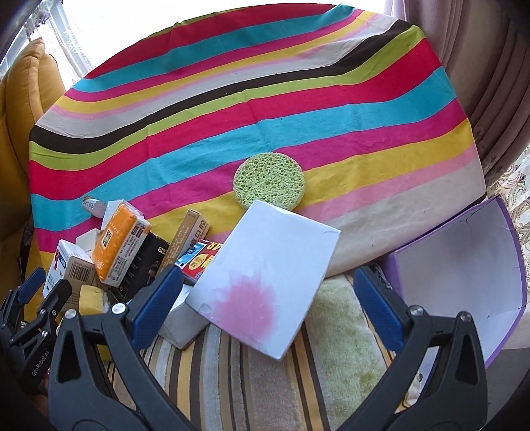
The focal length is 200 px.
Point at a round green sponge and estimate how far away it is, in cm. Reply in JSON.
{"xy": [268, 181], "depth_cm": 21.2}
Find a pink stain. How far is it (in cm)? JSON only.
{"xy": [248, 308], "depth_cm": 10.1}
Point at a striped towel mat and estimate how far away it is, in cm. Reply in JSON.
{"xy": [265, 381], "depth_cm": 9.1}
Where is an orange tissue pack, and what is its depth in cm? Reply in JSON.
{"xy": [119, 245], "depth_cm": 14.0}
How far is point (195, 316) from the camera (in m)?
0.130
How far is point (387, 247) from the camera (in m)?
0.181
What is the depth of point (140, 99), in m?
0.369
